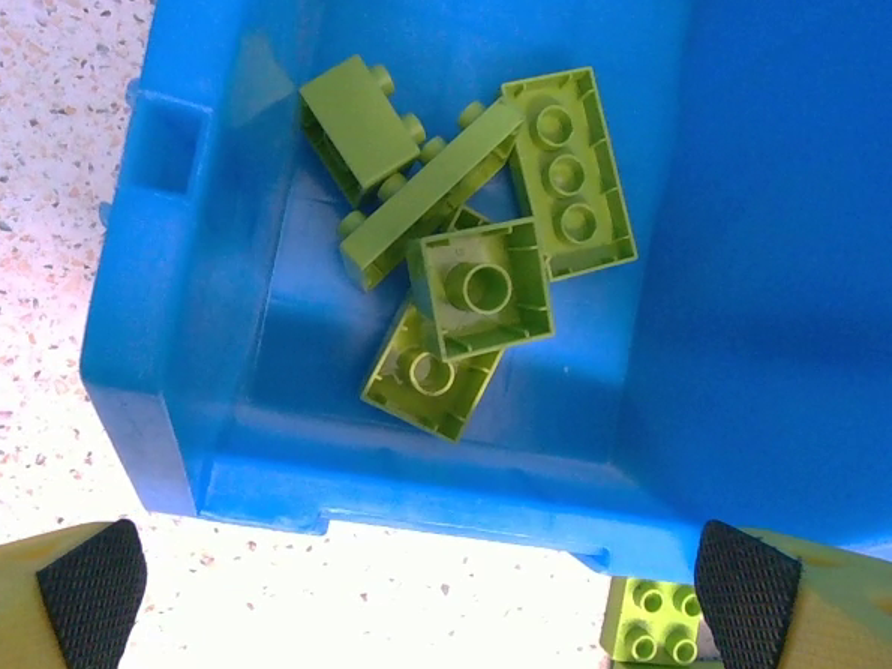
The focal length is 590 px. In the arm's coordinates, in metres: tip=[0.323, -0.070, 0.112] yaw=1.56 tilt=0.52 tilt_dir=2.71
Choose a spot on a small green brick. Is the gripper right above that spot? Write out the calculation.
Small green brick: at (431, 393)
Going straight down, the gripper lands at: (377, 486)
Offset right in the image ≈ 0.020 m
Offset up in the image ≈ 0.019 m
Image right, in the arm's axes = (cos(yaw), sin(yaw)) = (cos(1.56), sin(1.56)) = (0.011, 1.000)
Image up, in the arm's axes = (-sin(yaw), cos(yaw)) = (-1.000, 0.011)
Move = offset right × image right + offset up × image up = 0.020 × (0.011, 1.000) + 0.019 × (-1.000, 0.011) = (-0.019, 0.020) m
Target = tip + move = (0.323, -0.070) + (-0.019, 0.020) = (0.304, -0.050) m
Distance to move = √((-0.019)² + 0.020²) = 0.028 m
Lined up (within 0.02 m)? 0.028 ≥ 0.02, so no
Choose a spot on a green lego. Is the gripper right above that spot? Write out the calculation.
Green lego: at (564, 162)
Going straight down, the gripper lands at: (377, 486)
Offset right in the image ≈ 0.067 m
Offset up in the image ≈ 0.093 m
Image right, in the arm's axes = (cos(yaw), sin(yaw)) = (cos(1.56), sin(1.56)) = (0.011, 1.000)
Image up, in the arm's axes = (-sin(yaw), cos(yaw)) = (-1.000, 0.011)
Move = offset right × image right + offset up × image up = 0.067 × (0.011, 1.000) + 0.093 × (-1.000, 0.011) = (-0.092, 0.068) m
Target = tip + move = (0.323, -0.070) + (-0.092, 0.068) = (0.231, -0.002) m
Distance to move = √((-0.092)² + 0.068²) = 0.114 m
Lined up (within 0.02 m)? 0.114 ≥ 0.02, so no
